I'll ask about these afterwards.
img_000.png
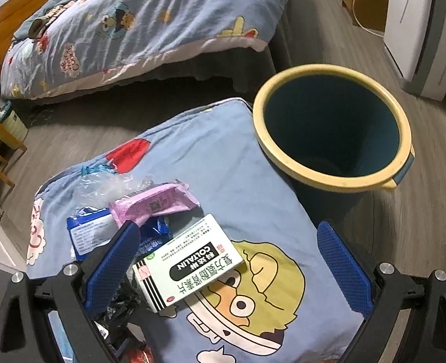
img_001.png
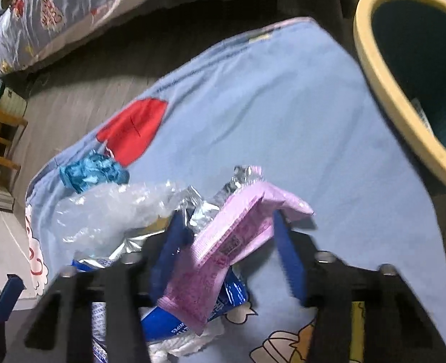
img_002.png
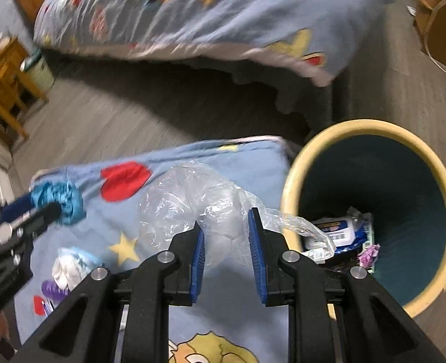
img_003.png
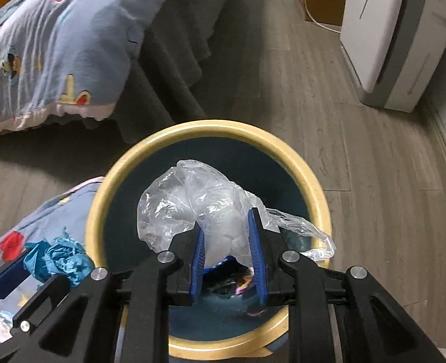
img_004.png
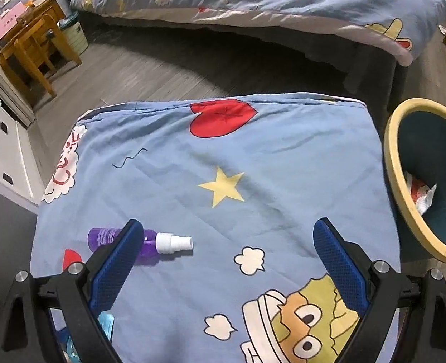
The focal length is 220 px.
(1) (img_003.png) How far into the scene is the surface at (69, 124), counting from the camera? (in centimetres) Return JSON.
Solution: {"value_cm": 69.2}
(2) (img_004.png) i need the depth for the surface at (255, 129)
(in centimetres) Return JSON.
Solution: {"value_cm": 28.0}
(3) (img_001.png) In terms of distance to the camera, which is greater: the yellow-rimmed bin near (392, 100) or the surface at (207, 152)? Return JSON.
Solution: {"value": "surface at (207, 152)"}
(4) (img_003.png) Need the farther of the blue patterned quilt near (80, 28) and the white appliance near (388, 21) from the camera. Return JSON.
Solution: {"value": "white appliance"}
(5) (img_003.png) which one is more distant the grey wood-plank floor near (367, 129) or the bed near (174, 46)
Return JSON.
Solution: {"value": "grey wood-plank floor"}
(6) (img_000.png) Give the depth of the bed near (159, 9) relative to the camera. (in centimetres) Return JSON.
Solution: {"value_cm": 41.0}
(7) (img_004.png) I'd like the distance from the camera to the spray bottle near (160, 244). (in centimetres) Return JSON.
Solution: {"value_cm": 21.7}
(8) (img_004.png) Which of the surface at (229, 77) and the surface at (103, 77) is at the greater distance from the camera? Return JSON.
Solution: {"value": "surface at (103, 77)"}
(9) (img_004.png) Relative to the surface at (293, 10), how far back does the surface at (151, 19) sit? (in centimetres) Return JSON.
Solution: {"value_cm": 36.7}
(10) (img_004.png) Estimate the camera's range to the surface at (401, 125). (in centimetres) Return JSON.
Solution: {"value_cm": 23.8}
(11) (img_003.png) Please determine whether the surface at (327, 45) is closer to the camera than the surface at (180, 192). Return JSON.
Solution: {"value": false}
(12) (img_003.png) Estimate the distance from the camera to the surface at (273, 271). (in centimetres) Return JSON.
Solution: {"value_cm": 7.6}
